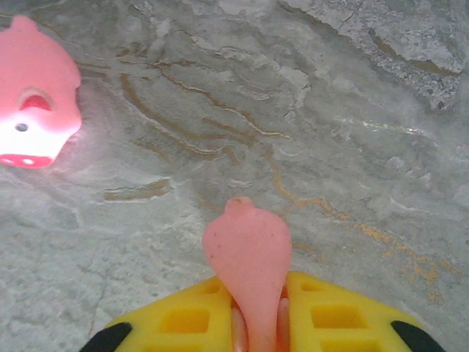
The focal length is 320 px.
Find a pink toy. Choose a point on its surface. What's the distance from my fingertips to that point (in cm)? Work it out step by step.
Where the fingertips would meet: at (261, 289), depth ~ 9.3 cm
Pink toy: at (39, 76), depth ~ 10.2 cm
Forward = object depth - fingertip depth = 10.2 - 9.3 = 0.9 cm
Right of the fingertips ~ -7.3 cm
Down from the fingertips ~ -6.6 cm
Distance = sqrt(forward**2 + right**2 + down**2) = sqrt(0.9**2 + (-7.3)**2 + (-6.6)**2) = 9.9 cm
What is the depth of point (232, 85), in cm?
12.6
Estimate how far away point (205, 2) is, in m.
0.138
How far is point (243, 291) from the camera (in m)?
0.081
